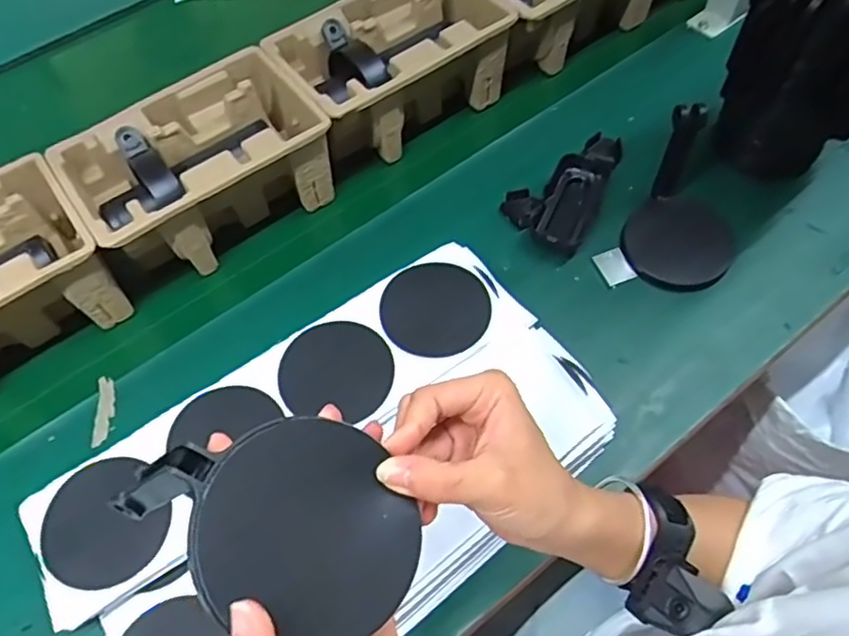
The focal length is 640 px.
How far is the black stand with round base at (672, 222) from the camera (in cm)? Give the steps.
Opposite edges: (674, 107), (712, 284)
Actual size ≈ 15.8 cm
Size in pixels = √((712 - 674)² + (284 - 107)²) = 181 px
Depth = focal length × actual size / size in pixels = 640 × 15.8 / 181 = 55.9 cm
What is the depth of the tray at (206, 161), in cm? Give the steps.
Opposite edges: (89, 231), (323, 111)
Actual size ≈ 25.6 cm
Size in pixels = √((323 - 89)² + (231 - 111)²) = 263 px
Depth = focal length × actual size / size in pixels = 640 × 25.6 / 263 = 62.3 cm
